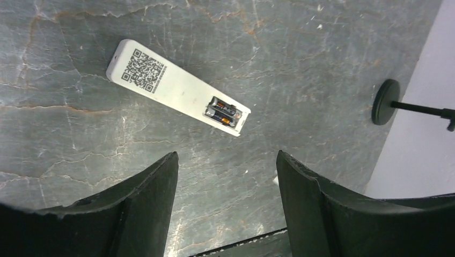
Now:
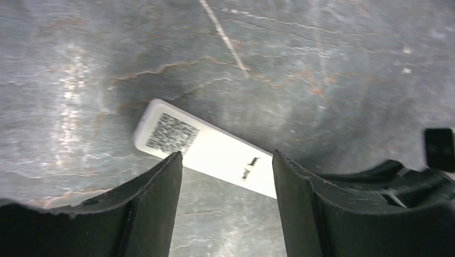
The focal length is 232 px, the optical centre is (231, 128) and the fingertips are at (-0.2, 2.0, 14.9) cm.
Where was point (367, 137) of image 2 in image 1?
[293, 82]
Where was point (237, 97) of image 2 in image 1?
[180, 25]
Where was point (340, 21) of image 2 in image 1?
out of view
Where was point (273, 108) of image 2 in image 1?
[213, 41]
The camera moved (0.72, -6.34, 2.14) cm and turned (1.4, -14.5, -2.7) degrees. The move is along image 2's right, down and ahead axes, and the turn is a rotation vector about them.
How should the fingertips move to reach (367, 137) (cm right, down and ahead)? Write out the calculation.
In image 1: (293, 82)
Lens distortion: small
Without the rotation = (293, 82) rotated by (-1.4, 14.5, 2.7) degrees = (364, 88)
Shift in y = 88 − 137 = -49 px
Pixels from centre = 88 − 128 = -40 px
Depth = (focal length × move down − pixels from centre × move ahead) / shift = (232 × (-6.34) − (-40) × 2.14) / (-49) = (-1470.88 − (-85.6)) / (-49) = -1385.28 / (-49) = 28.3 cm
Right of the camera ≈ 16.8 cm
Down from the camera ≈ 1.1 cm
Offset = (right, down, depth) − fingertips = (16.8, 1.1, 28.3) − (-0.2, 2.0, 14.9) = (17.0, -0.9, 13.4) cm
Is that point where the fingertips would close? no
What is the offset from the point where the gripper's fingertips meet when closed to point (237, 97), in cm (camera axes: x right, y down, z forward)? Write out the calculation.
In image 1: (180, 25)
Lens distortion: small
Without the rotation = (180, 25) rotated by (-1.4, 14.5, 2.7) degrees = (244, 33)
Shift in y = 33 − 97 = -64 px
Pixels from centre = 33 − 128 = -95 px
Depth = (focal length × move down − pixels from centre × move ahead) / shift = (232 × (-6.34) − (-95) × 2.14) / (-64) = (-1470.88 − (-203.3)) / (-64) = -1267.58 / (-64) = 19.8 cm
Right of the camera = (x − centre x) × depth / focal length = (237 − 231) × 19.8 / 232 = 0.5 cm
Down from the camera = (y − centre y) × depth / focal length = (97 − 128) × 19.8 / 232 = -2.6 cm
Offset = (right, down, depth) − fingertips = (0.5, -2.6, 19.8) − (-0.2, 2.0, 14.9) = (0.7, -4.6, 4.9) cm
Is that point where the fingertips would close? no
